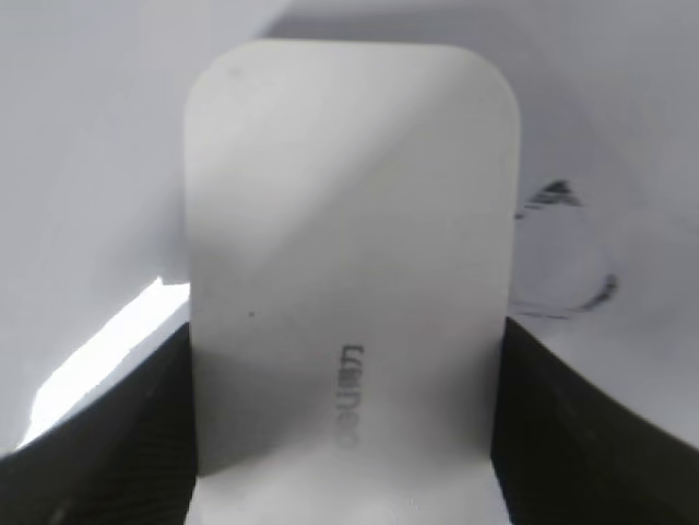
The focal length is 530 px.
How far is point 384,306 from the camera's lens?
0.10 meters

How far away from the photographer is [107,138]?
0.14m

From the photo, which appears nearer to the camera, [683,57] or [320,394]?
[320,394]

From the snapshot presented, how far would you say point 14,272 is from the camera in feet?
0.49

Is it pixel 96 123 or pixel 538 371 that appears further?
pixel 96 123

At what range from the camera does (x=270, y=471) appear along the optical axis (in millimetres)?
105

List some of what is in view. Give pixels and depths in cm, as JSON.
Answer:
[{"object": "eraser", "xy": [347, 275], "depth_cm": 9.8}]

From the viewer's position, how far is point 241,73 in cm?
9.2

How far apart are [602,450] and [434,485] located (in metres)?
0.04

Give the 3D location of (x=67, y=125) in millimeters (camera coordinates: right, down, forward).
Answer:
(-73, -30, 138)

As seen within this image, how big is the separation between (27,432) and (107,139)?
0.303 ft

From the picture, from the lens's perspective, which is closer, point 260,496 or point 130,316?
point 260,496

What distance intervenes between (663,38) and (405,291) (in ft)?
0.31

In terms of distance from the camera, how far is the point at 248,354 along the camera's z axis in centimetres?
10.0

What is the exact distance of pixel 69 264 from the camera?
0.15 m

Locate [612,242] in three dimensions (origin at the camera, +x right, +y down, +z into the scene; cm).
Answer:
(7.0, 0.0, 14.4)

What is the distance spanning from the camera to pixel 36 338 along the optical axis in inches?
6.03
